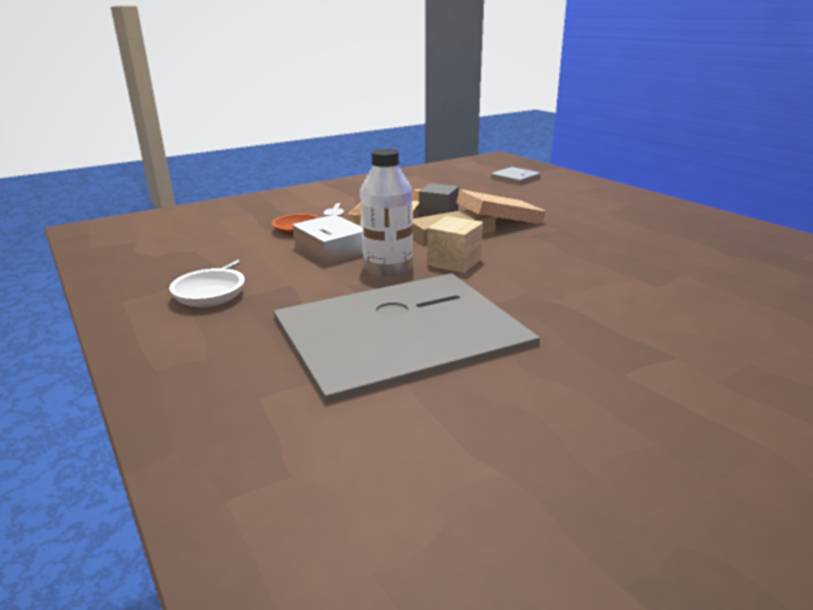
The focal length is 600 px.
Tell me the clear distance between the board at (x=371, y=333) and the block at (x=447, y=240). 2.2 centimeters
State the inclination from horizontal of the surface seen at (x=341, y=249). 90°
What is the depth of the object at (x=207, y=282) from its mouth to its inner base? 1.4 centimeters
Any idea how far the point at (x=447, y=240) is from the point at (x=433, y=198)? 16.7 centimeters
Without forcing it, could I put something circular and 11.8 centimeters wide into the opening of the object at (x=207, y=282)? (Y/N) N
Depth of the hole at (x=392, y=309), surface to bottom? 0.3 centimeters
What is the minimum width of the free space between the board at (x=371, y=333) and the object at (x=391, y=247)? 3.9 centimeters
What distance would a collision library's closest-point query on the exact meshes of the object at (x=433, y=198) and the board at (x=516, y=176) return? 19.5 centimeters
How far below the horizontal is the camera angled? 27°
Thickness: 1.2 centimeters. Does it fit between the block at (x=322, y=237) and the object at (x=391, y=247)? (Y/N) Y
